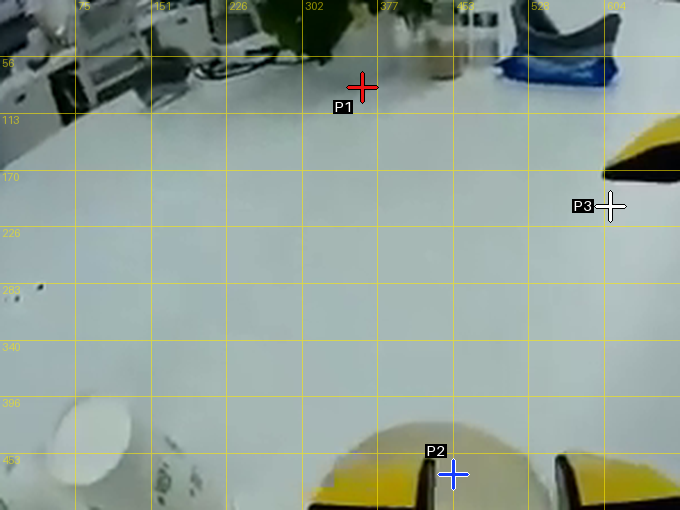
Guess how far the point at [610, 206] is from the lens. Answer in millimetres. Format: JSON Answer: {"estimate_mm": 370}
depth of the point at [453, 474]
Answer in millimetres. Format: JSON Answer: {"estimate_mm": 136}
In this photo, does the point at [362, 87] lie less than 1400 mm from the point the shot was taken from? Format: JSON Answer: {"estimate": true}
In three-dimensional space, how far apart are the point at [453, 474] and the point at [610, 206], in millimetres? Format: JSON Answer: {"estimate_mm": 329}
